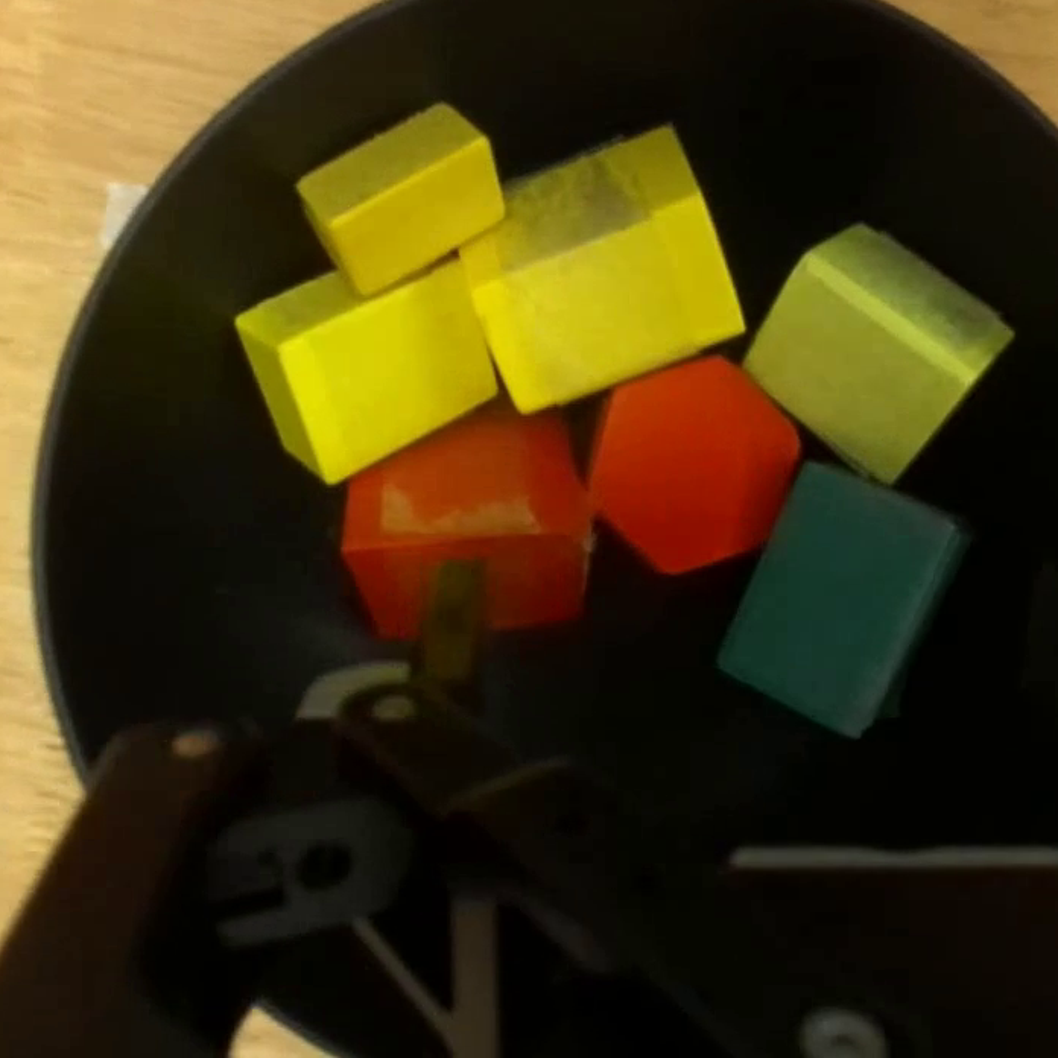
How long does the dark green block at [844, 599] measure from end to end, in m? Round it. Approximately 0.04 m.
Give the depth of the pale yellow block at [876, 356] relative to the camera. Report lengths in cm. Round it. The camera is 19 cm from the pale yellow block at [876, 356].
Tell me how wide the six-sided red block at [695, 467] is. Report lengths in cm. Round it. Best guess: 4 cm.
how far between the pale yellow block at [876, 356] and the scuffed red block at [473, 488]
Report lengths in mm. Somewhere around 71 mm.
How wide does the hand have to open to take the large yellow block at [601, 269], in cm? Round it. Close to 4 cm.
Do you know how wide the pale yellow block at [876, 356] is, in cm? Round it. Around 4 cm, I'd say.
